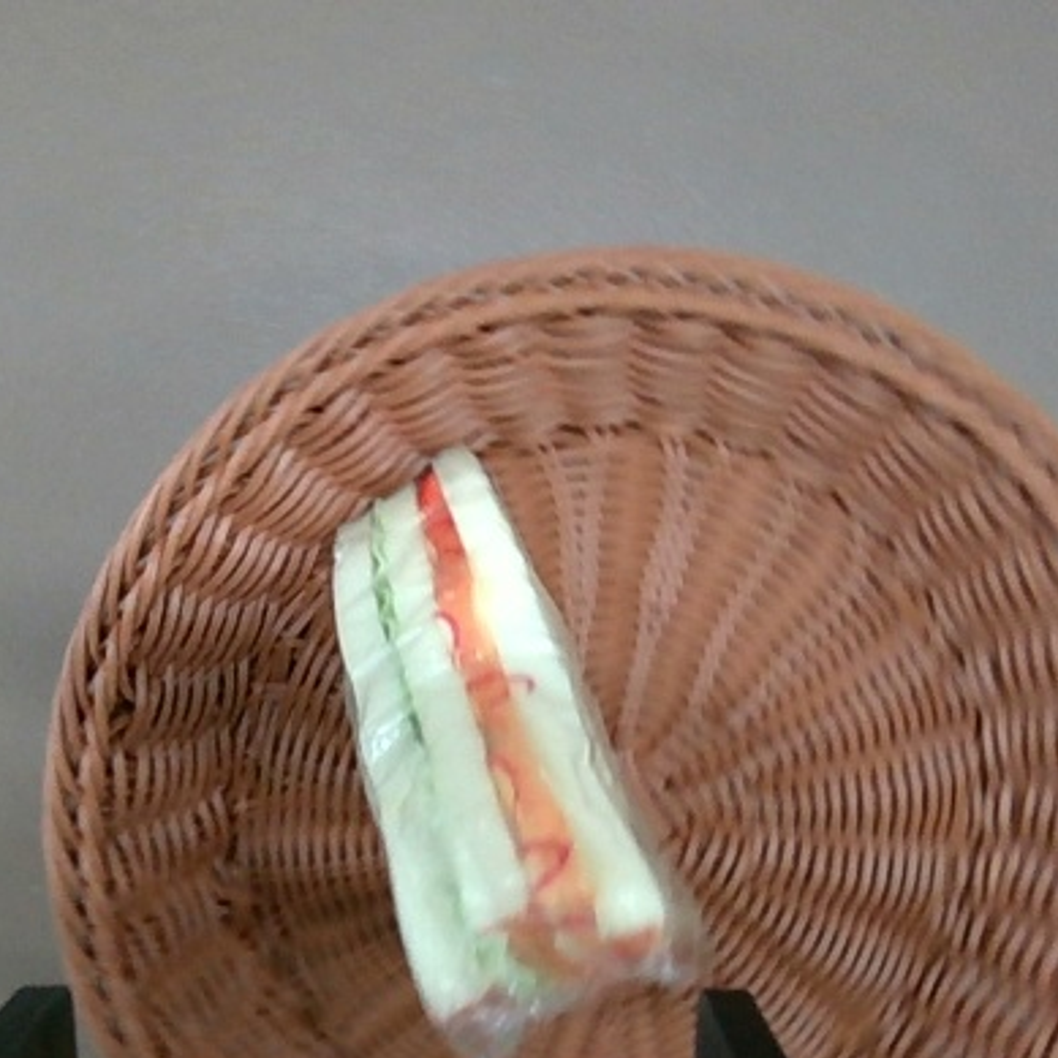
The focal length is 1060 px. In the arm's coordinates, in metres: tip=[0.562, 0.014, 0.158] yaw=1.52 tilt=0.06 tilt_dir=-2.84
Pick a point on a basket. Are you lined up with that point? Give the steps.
Basket: at (860, 605)
Spot straight below the gripper: (411, 919)
Gap right in the picture ≈ 0.121 m
Gap up in the picture ≈ 0.052 m
Picture right, in the arm's axes = (cos(yaw), sin(yaw)) = (cos(1.52), sin(1.52)) = (0.051, 0.999)
Picture up, in the arm's axes = (-sin(yaw), cos(yaw)) = (-0.999, 0.051)
Move = gap right × picture right + gap up × picture up = 0.121 × (0.051, 0.999) + 0.052 × (-0.999, 0.051) = (-0.046, 0.124) m
New position = tip + move = (0.562, 0.014) + (-0.046, 0.124) = (0.516, 0.138) m
Length of the move = √((-0.046)² + 0.124²) = 0.132 m
Lined up (within 0.02 m)? 0.132 ≥ 0.02, so no
